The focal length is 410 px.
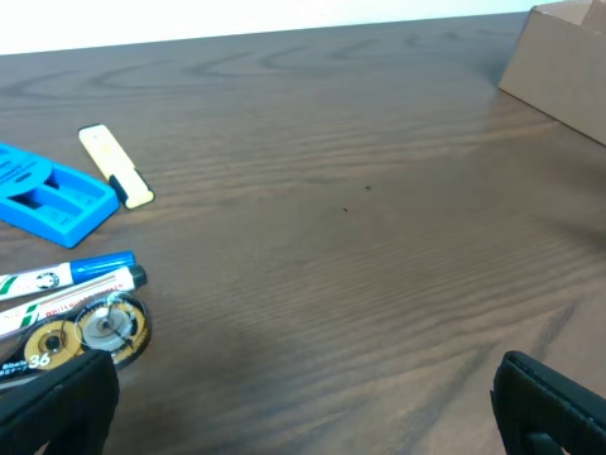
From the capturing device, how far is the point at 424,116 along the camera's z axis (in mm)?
464

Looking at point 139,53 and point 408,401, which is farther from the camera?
point 139,53

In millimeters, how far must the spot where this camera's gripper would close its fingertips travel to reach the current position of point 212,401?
149

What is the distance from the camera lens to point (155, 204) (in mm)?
327

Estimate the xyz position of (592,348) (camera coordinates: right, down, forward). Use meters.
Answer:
(0.190, 0.079, 0.266)

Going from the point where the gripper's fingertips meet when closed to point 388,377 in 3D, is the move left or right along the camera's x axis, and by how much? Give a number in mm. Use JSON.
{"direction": "right", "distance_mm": 51}

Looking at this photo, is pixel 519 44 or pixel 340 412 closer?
pixel 340 412

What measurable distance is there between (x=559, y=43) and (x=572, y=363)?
1.200 ft

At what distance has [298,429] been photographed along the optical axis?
0.22m

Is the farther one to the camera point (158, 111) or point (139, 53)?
point (139, 53)

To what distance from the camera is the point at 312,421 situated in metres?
0.22

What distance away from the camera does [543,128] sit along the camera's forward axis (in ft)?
1.54

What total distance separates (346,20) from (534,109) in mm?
322

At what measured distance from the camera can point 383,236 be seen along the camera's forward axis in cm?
32.3

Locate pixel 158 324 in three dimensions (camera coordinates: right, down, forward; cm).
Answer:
(-8.9, 6.0, 25.3)

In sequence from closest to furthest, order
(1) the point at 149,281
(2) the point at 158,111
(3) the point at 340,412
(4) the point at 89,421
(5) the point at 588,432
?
(5) the point at 588,432, (4) the point at 89,421, (3) the point at 340,412, (1) the point at 149,281, (2) the point at 158,111

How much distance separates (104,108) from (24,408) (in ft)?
1.37

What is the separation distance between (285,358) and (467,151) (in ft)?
0.98

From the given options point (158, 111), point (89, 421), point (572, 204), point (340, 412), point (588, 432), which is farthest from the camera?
point (158, 111)

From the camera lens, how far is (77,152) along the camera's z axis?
0.36m

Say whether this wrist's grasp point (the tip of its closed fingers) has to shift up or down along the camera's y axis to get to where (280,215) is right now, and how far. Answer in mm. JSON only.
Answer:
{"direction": "up", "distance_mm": 43}

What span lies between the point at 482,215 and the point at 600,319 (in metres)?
0.11

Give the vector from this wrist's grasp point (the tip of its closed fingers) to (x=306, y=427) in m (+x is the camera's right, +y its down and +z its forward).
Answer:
(0.003, 0.072, 0.121)

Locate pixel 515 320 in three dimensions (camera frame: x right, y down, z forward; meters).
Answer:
(0.145, 0.063, 0.277)

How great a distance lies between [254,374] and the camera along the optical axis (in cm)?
23.5

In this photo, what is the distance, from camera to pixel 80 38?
51.3 centimetres

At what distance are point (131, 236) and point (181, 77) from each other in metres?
0.26
